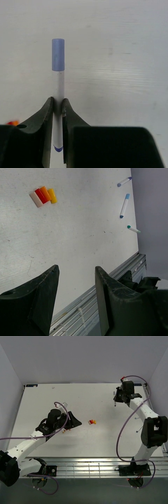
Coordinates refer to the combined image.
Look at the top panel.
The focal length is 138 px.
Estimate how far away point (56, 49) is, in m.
0.13
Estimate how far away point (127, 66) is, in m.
0.27
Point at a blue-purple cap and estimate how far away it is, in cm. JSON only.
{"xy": [58, 55], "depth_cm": 12.9}
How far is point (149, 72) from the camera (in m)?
0.26
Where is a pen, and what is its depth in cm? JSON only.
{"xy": [60, 84], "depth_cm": 13.6}
